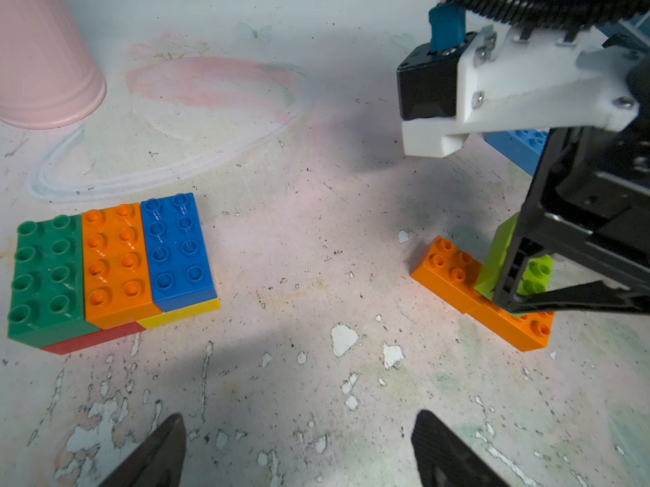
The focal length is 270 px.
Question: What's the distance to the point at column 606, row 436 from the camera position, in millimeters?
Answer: About 198 millimeters

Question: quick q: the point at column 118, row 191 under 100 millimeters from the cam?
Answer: No

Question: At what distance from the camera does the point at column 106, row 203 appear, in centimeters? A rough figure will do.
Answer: About 20 centimeters

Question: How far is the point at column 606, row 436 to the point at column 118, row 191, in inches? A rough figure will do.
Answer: About 15 inches

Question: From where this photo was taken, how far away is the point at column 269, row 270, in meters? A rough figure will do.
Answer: About 0.20 meters

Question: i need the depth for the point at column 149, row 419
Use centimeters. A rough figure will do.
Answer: About 14 centimeters

